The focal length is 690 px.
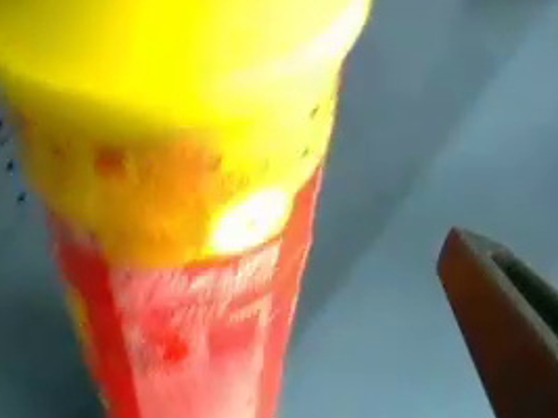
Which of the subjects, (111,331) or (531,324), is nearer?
(531,324)

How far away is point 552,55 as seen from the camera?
44.8 centimetres

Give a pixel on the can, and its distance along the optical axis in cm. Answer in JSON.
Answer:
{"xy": [182, 80], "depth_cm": 10.5}

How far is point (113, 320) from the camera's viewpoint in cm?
16.3

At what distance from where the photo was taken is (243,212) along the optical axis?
0.131 meters

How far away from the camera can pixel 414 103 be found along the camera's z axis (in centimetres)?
41.7

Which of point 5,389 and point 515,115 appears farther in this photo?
point 515,115

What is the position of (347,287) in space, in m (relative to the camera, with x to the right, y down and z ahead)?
(0.031, 0.037, 0.329)

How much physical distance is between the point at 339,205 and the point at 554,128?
0.127 m

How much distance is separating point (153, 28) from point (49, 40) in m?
0.017

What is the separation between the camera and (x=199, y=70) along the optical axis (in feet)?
0.347

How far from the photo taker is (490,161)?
388 mm

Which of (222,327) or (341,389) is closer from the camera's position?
(222,327)

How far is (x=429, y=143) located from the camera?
15.55 inches

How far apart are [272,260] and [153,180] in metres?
0.041

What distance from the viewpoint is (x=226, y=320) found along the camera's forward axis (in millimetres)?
161

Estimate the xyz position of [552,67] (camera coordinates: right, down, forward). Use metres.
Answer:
(0.150, -0.077, 0.440)
